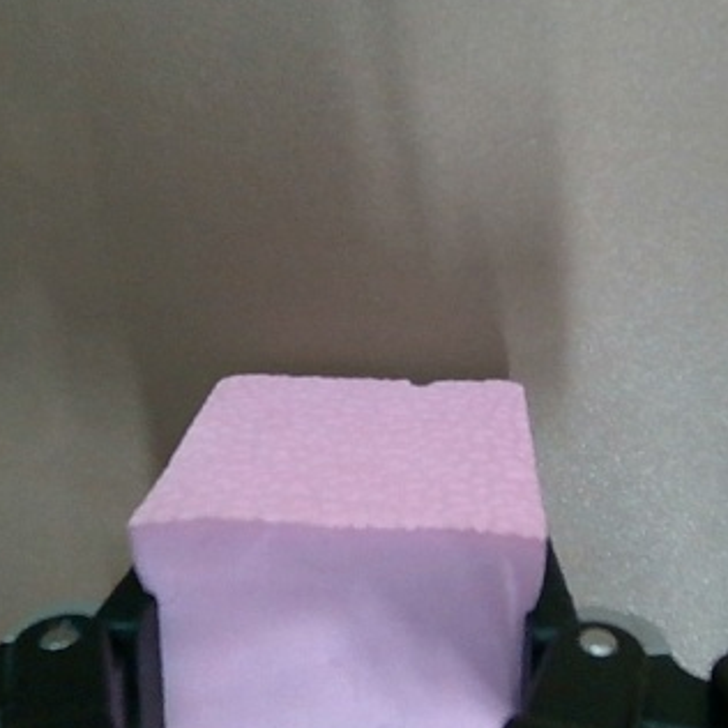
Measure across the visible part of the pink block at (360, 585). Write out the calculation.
True size ≈ 5.4 cm
Opposite edges: (146, 585), (540, 585)
Apparent size = 540 − 146 = 394 px
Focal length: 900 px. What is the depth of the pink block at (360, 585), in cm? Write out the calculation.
Distance from the camera = focal length × true size ÷ apparent size = 900 × 5.4 ÷ 394 = 12.3 cm
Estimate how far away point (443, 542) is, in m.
0.12
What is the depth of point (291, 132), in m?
0.18
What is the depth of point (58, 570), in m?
0.19
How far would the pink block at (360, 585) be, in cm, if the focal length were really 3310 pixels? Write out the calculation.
Distance from the camera = focal length × true size ÷ apparent size = 3310 × 5.4 ÷ 394 = 45.4 cm
